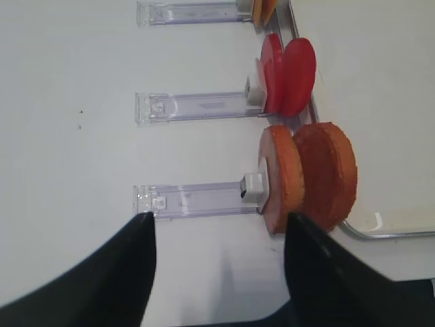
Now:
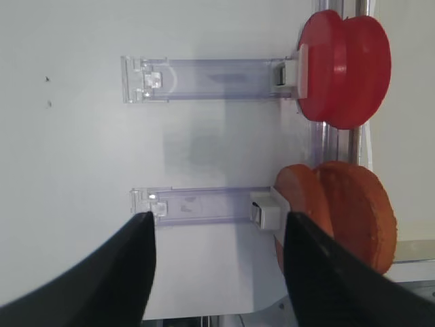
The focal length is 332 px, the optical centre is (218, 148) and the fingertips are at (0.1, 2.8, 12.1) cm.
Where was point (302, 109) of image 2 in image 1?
[265, 107]
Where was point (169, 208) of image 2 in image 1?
[168, 203]
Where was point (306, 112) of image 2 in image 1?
[267, 107]
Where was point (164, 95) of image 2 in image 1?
[165, 117]
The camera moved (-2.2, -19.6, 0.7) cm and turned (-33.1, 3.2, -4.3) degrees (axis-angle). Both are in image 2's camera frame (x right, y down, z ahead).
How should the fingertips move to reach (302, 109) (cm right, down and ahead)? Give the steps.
In image 1: (265, 107)
Lens distortion: small
With the camera's turn undone = (265, 107) rotated by (33.1, -3.2, 4.3) degrees = (269, -126)
Shift in y = -126 - 109 = -235 px
Pixels from centre = -126 - 148 = -274 px
Depth = (focal length * move down - pixels from centre * move ahead) / shift = (332 * (-19.6) - (-274) * 0.7) / (-235) = (-6507.2 - (-191.8)) / (-235) = -6315.4 / (-235) = 26.9 cm
Right of the camera = (x - centre x) * depth / focal length = (302 - 218) * 26.9 / 332 = 6.8 cm
Down from the camera = (y - centre y) * depth / focal length = (109 - 148) * 26.9 / 332 = -3.2 cm
Offset = (right, down, depth) - fingertips = (6.8, -3.2, 26.9) - (0.1, 2.8, 12.1) = (6.7, -6.0, 14.8) cm
Between the fingers? no
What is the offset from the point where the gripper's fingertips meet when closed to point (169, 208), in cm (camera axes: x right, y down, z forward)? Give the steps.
In image 1: (168, 203)
Lens distortion: small
With the camera's turn undone = (168, 203) rotated by (33.1, -3.2, 4.3) degrees = (147, -3)
Shift in y = -3 - 208 = -211 px
Pixels from centre = -3 - 148 = -151 px
Depth = (focal length * move down - pixels from centre * move ahead) / shift = (332 * (-19.6) - (-151) * 0.7) / (-211) = (-6507.2 - (-105.7)) / (-211) = -6401.5 / (-211) = 30.3 cm
Right of the camera = (x - centre x) * depth / focal length = (169 - 218) * 30.3 / 332 = -4.5 cm
Down from the camera = (y - centre y) * depth / focal length = (208 - 148) * 30.3 / 332 = 5.5 cm
Offset = (right, down, depth) - fingertips = (-4.5, 5.5, 30.3) - (0.1, 2.8, 12.1) = (-4.6, 2.7, 18.2) cm
Between the fingers? no
